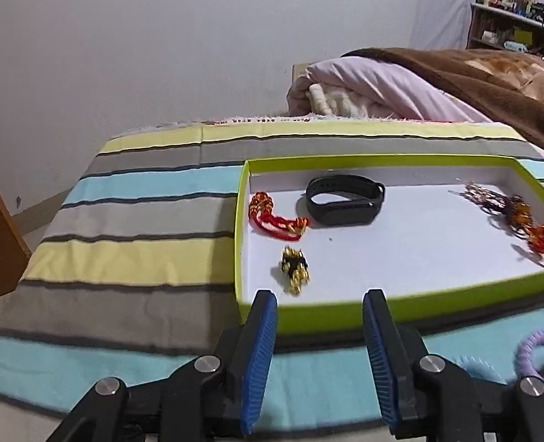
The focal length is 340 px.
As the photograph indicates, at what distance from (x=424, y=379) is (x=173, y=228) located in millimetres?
240

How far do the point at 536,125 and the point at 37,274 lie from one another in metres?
0.84

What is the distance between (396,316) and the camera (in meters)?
0.19

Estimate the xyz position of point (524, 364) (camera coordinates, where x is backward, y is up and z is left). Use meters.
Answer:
(-0.154, -0.093, -0.153)

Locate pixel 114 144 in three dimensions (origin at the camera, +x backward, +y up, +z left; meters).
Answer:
(-0.403, 0.097, 0.210)

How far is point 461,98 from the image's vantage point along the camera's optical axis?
571 mm

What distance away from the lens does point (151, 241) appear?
26.3 cm

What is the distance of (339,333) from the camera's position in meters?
0.20

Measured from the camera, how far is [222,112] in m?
1.32

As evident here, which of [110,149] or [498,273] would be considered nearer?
[498,273]

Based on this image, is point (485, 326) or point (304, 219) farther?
point (304, 219)

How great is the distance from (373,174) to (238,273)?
170mm

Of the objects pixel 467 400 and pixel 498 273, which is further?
pixel 498 273

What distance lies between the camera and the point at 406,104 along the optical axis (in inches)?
22.12

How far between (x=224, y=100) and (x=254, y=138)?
101.1 cm

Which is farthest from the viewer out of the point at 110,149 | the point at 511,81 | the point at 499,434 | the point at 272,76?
the point at 272,76

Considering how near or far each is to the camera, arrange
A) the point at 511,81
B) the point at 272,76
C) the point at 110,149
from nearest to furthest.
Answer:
the point at 110,149, the point at 511,81, the point at 272,76

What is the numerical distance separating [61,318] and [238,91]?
125.3 cm

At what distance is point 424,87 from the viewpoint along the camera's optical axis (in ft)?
1.81

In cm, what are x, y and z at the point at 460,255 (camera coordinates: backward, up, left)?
(-23.3, -2.8, -14.5)

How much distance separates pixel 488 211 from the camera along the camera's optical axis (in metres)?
0.27

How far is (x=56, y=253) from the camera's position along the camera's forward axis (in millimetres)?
253

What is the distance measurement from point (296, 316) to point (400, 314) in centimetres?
6.2
